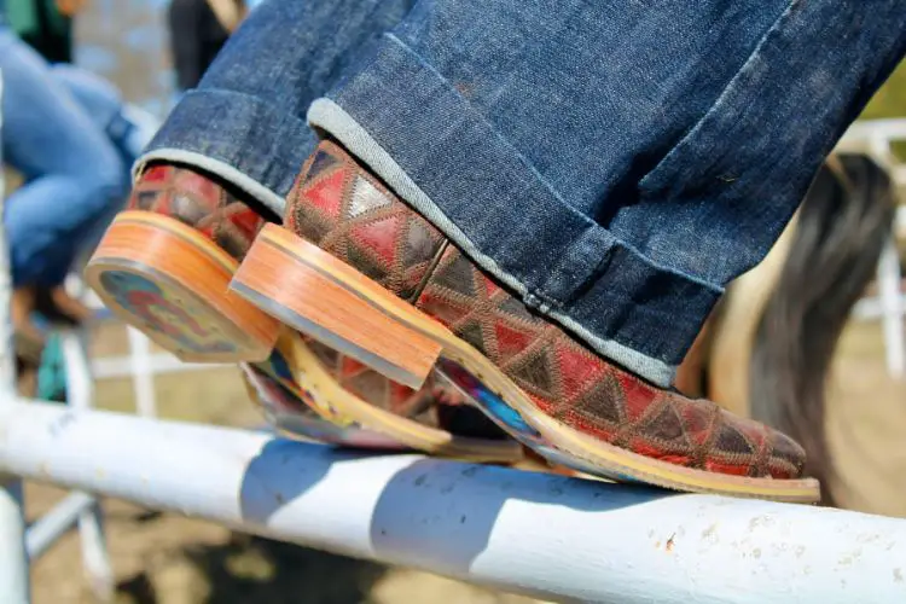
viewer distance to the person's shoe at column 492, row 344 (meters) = 0.689
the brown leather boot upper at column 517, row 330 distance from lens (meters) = 0.685
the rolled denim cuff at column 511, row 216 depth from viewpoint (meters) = 0.667
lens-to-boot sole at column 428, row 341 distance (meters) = 0.679
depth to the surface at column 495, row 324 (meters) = 0.685
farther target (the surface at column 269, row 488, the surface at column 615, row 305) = surface at column 269, row 488
